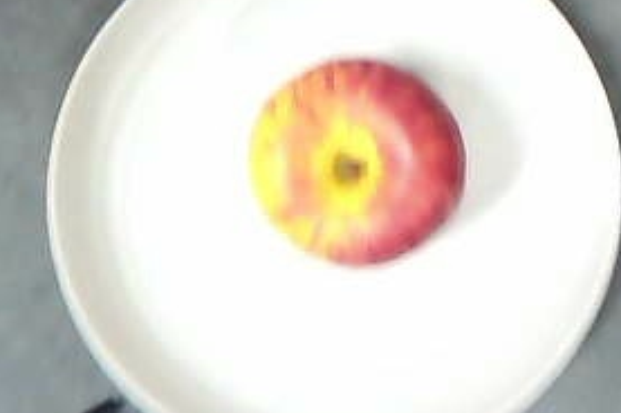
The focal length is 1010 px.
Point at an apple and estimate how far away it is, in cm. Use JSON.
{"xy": [359, 155], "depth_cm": 31.6}
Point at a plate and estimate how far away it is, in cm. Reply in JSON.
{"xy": [299, 366], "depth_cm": 36.3}
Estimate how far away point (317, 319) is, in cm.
36.4
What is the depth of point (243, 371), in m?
0.36
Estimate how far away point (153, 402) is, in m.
0.35
